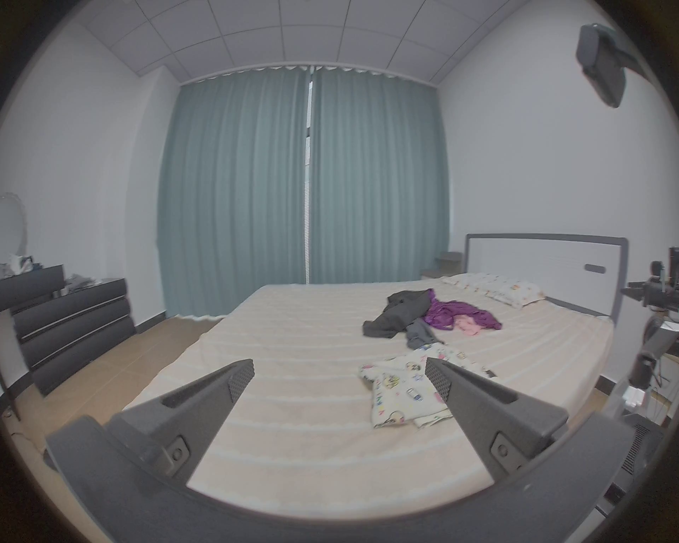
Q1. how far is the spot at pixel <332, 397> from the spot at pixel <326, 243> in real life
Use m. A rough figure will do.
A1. 1.52

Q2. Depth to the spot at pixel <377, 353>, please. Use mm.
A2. 546

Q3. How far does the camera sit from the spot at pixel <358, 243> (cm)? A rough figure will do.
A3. 182

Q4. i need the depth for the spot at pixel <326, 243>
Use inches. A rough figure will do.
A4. 70

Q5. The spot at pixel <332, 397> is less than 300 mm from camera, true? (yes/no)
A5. No.

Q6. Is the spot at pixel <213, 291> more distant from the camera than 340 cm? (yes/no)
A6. No.

